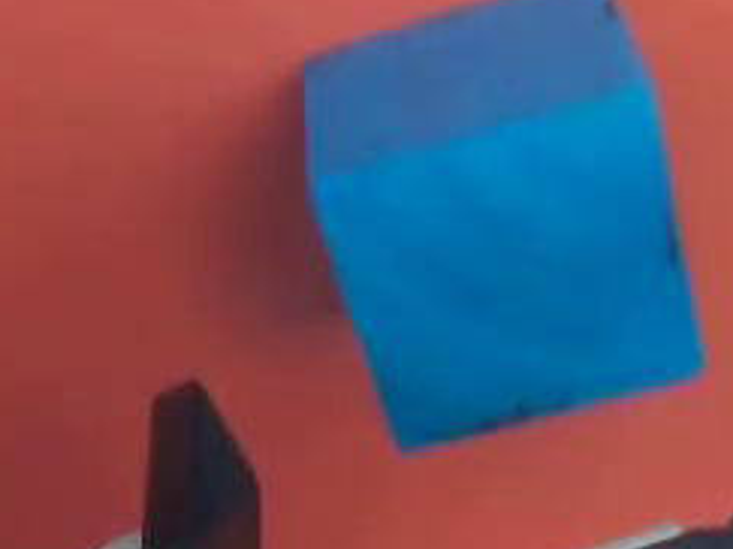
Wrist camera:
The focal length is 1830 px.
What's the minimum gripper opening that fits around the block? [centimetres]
Approximately 5 cm.
